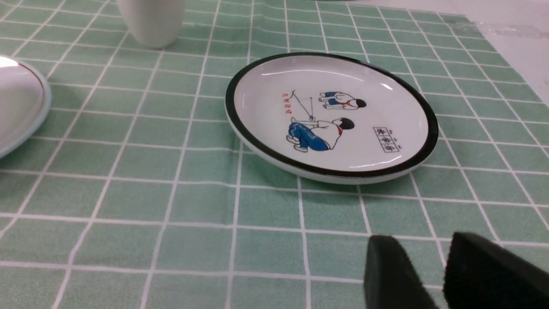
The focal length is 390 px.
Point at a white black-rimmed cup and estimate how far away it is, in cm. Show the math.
Position in the image: (150, 21)
Endpoints: (126, 24), (182, 24)
Size in pixels = 182 - 126 = 56 px
Real size ~ 5.8 cm
Depth = focal length * real size / size in pixels = 390 * 5.8 / 56 = 40.4 cm
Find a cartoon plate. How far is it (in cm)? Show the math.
Position in the image: (330, 116)
Endpoints: (225, 96), (436, 141)
Size in pixels = sqrt((436 - 225)**2 + (141 - 96)**2) = 216 px
Real size ~ 18.7 cm
Depth = focal length * real size / size in pixels = 390 * 18.7 / 216 = 33.8 cm
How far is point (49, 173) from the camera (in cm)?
29.0
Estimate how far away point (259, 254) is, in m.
0.258
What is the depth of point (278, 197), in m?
0.297
